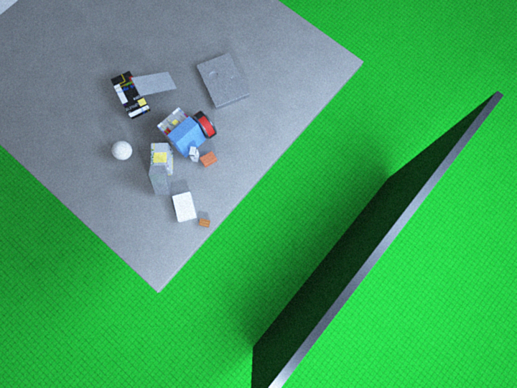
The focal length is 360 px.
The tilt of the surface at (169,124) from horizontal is 0 degrees.
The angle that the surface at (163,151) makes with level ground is 1 degree.
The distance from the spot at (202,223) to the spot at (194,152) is 20.8 cm.
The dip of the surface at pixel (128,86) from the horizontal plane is 0 degrees.
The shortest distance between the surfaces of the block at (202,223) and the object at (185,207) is 1.5 cm.
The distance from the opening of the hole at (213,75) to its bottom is 0.6 cm.
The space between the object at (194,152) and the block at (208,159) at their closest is 0.7 cm.
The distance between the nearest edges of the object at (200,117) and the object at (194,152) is 4.8 cm.
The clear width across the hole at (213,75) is 3.0 cm.
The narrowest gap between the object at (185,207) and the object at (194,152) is 10.2 cm.
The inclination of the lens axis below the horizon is 76 degrees.
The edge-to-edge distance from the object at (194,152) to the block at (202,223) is 17.8 cm.
